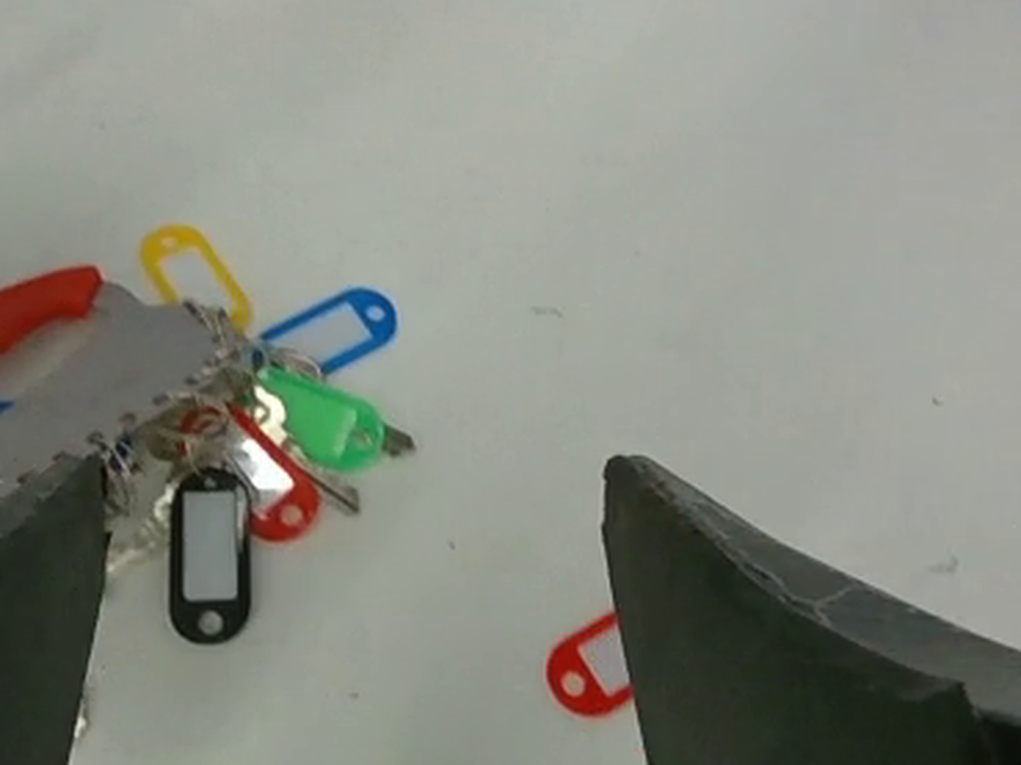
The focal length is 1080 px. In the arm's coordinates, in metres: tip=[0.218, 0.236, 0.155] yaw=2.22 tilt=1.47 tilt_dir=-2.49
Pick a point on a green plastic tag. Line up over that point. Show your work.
Green plastic tag: at (335, 426)
Going straight down, the gripper lands at: (325, 741)
Error right in the picture ≈ 0.000 m
Error up in the picture ≈ 0.088 m
Picture right, in the arm's axes = (cos(yaw), sin(yaw)) = (cos(2.22), sin(2.22)) = (-0.605, 0.797)
Picture up, in the arm's axes = (-sin(yaw), cos(yaw)) = (-0.797, -0.605)
Move = error right · picture right + error up · picture up = 0.000 · (-0.605, 0.797) + 0.088 · (-0.797, -0.605) = (-0.070, -0.053) m
Goal = tip + move = (0.218, 0.236) + (-0.070, -0.053) = (0.148, 0.183) m
Length of the move = √((-0.070)² + (-0.053)²) = 0.088 m
Lined up already (within 0.02 m)? 0.088 ≥ 0.02, so no
